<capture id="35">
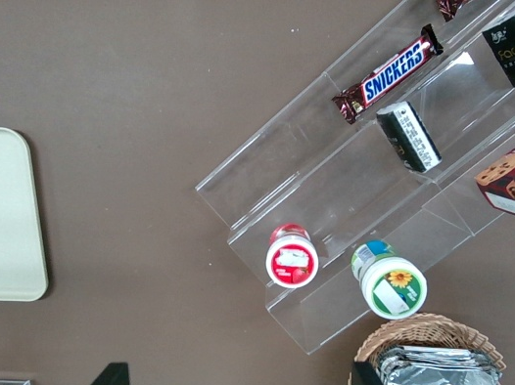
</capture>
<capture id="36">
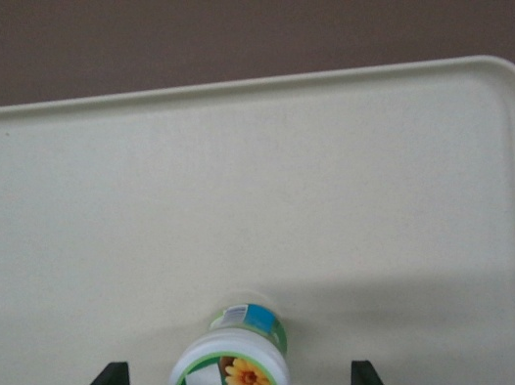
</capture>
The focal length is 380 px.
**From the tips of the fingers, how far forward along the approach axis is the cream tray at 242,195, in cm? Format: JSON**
{"estimate_cm": 9.3}

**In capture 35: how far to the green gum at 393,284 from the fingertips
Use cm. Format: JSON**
{"estimate_cm": 21.5}

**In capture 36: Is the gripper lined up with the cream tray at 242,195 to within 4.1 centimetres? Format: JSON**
{"estimate": false}

